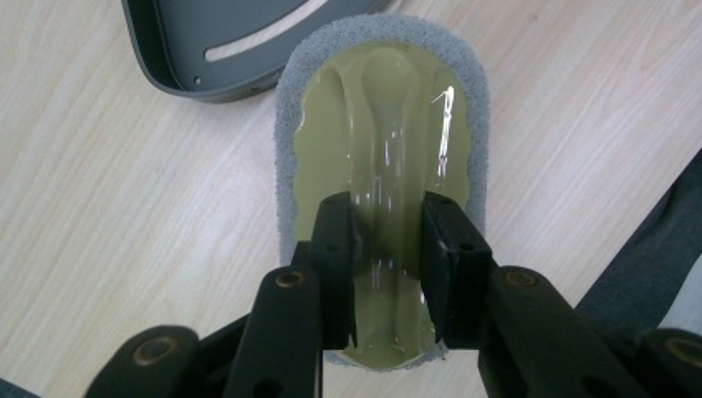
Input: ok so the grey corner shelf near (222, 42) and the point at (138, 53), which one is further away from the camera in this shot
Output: grey corner shelf near (222, 42)
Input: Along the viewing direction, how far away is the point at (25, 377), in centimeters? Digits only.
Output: 25.4
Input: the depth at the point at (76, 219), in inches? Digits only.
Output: 9.4
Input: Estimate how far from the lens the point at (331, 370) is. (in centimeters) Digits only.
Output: 26.5
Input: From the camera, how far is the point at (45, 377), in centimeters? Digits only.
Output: 25.4
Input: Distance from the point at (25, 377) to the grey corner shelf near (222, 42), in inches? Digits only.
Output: 10.7
